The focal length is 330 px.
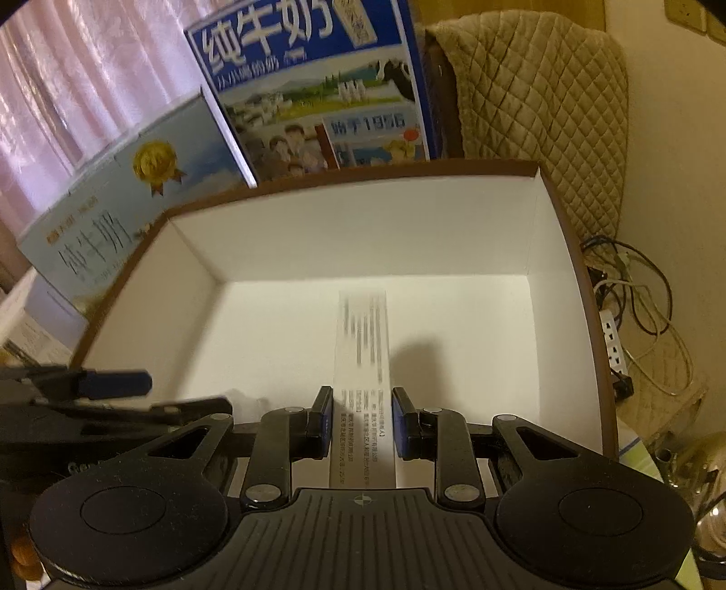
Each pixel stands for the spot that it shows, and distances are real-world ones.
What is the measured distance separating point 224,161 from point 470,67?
12.31 inches

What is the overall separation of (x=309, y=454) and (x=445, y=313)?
8.06 inches

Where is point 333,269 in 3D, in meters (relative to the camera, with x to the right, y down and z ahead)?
(-0.028, -0.043, 0.324)

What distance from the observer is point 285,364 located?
29.2 centimetres

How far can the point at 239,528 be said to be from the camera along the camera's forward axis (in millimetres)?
46

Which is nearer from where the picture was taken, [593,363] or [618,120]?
[593,363]

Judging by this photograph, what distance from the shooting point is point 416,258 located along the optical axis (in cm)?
29.0

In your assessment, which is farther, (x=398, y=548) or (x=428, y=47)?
(x=428, y=47)

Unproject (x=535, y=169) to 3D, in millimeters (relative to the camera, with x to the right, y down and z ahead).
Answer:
(117, -98, 194)

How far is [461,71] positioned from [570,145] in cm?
25.9

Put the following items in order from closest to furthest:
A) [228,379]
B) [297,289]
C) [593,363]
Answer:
[593,363]
[228,379]
[297,289]

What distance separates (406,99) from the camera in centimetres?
26.6

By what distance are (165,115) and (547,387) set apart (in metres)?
0.392

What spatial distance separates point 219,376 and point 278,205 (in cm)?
16.8

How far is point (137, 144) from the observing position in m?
0.242

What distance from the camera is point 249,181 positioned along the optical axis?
352 millimetres

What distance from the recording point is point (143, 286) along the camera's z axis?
10.71 inches

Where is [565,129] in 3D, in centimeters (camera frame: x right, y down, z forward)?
(33.3, -30.4, 42.5)

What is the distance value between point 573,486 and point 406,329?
231mm

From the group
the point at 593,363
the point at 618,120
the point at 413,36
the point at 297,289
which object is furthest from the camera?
the point at 618,120

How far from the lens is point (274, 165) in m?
0.365

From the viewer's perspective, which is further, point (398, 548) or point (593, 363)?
point (593, 363)

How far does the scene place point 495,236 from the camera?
250 mm
